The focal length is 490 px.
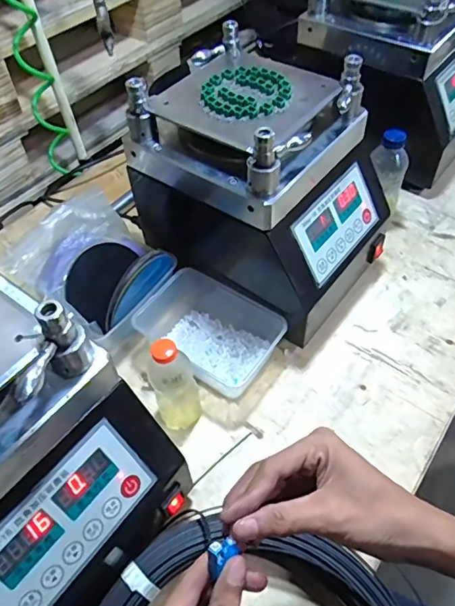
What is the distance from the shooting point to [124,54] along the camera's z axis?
3.400 ft

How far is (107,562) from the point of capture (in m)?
0.461

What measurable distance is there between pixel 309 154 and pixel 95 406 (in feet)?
1.156

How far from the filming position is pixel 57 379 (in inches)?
14.85

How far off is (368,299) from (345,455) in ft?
1.355

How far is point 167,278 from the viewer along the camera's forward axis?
0.673m

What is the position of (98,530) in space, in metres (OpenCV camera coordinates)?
(-0.109, 0.194, 0.415)

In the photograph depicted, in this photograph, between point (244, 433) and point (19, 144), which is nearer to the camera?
point (244, 433)

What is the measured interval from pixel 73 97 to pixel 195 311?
0.580 metres

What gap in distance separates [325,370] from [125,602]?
35.2cm

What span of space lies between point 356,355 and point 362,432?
0.107 meters

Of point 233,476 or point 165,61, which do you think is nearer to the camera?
point 233,476

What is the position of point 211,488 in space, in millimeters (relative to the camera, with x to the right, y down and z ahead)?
(-18, 213, 560)

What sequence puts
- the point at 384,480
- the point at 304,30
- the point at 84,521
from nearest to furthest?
the point at 384,480, the point at 84,521, the point at 304,30

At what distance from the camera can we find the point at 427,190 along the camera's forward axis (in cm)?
83.5

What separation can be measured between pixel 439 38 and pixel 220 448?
2.030ft

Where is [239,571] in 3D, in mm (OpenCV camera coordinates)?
(8, 174, 317)

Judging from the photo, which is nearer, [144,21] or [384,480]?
[384,480]

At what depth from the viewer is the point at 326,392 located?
62.6 cm

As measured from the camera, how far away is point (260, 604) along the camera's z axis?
0.488 m

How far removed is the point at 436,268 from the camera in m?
0.753

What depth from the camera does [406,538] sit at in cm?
32.0

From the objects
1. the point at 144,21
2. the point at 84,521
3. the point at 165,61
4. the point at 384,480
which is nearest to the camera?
the point at 384,480
